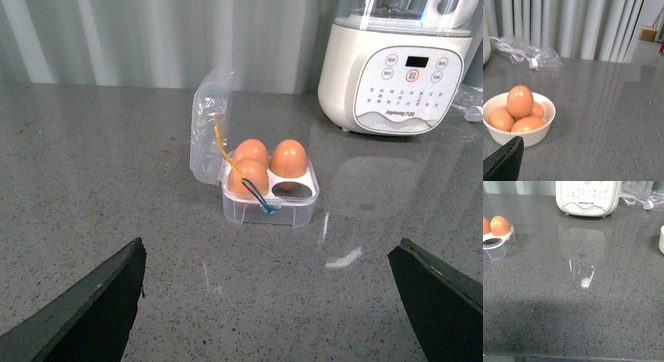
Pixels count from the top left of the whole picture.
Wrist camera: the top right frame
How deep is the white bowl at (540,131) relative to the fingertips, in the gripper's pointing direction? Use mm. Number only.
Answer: 132
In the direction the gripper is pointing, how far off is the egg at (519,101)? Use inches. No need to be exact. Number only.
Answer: 6
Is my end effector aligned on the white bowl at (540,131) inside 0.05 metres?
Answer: No
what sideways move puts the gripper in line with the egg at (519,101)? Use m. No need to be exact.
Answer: left: 0.10
